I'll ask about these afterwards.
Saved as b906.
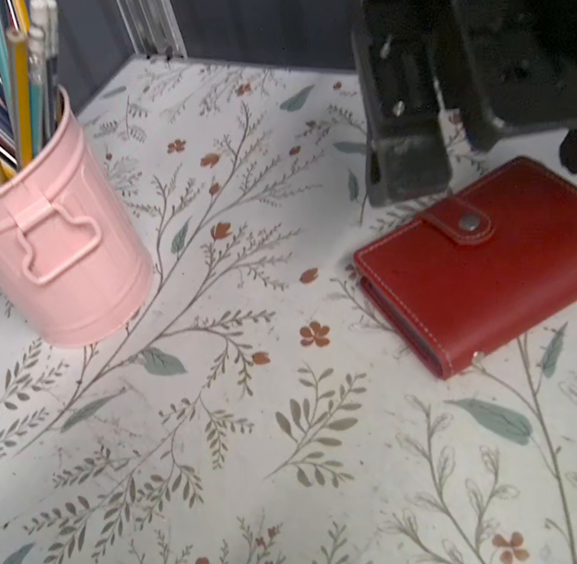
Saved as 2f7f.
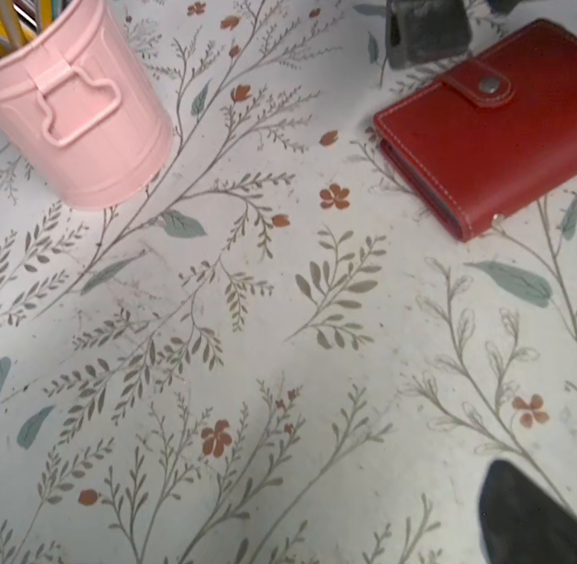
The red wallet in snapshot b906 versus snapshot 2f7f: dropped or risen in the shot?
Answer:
Dropped.
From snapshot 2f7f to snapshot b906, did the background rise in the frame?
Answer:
No.
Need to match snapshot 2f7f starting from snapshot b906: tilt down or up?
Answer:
Down.
